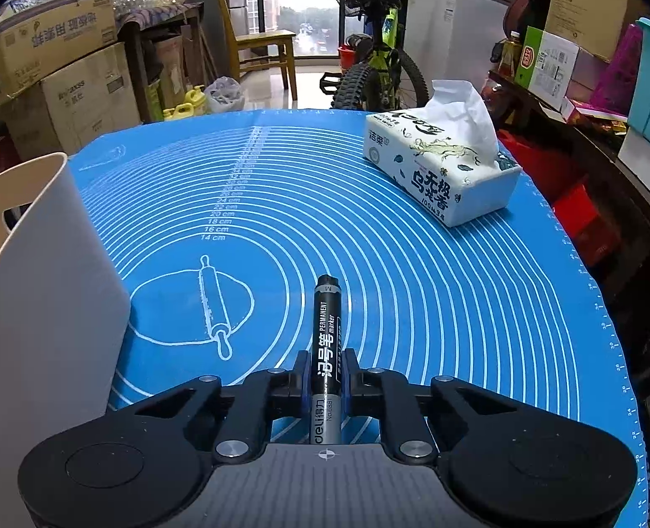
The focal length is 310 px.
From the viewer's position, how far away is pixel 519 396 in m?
0.151

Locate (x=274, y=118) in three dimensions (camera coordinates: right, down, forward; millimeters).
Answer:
(-71, -204, 400)

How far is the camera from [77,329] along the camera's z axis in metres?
0.118

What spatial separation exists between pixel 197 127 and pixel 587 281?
0.508 meters

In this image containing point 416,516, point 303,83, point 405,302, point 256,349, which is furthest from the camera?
point 303,83

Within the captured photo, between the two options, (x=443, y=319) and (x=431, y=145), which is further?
(x=431, y=145)

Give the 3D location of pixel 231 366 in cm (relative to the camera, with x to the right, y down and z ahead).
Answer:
(-5.4, 5.9, 16.8)

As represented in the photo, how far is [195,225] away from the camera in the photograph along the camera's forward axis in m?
0.251

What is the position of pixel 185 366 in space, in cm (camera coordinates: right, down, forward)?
(-8.4, 6.0, 16.7)

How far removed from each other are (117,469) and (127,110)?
1.179 metres

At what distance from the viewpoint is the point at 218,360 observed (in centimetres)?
17.0

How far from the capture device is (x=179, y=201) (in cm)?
27.5

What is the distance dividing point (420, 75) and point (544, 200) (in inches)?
41.38

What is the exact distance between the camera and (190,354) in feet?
0.566

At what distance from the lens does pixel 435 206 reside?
0.248 meters

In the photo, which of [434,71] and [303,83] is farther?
[303,83]

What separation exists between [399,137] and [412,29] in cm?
150.7

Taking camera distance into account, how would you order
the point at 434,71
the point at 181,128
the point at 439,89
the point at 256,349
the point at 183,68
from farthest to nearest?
the point at 183,68 > the point at 434,71 > the point at 181,128 > the point at 439,89 > the point at 256,349

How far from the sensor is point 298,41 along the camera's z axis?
2418 mm

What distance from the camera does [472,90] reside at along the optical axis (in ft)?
0.719

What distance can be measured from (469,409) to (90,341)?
0.575 feet

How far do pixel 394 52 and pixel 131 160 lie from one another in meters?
0.757

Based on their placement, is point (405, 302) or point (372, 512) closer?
point (372, 512)
